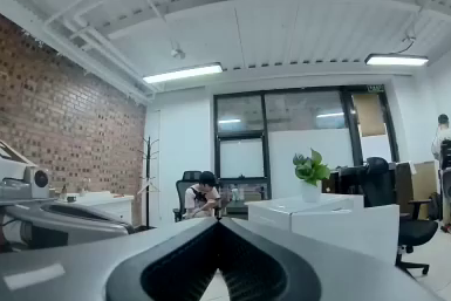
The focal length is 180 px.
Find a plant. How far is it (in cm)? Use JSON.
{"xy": [309, 170], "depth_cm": 65.5}
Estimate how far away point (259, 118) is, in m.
3.172
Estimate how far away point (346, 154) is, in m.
2.739
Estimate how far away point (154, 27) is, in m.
1.902
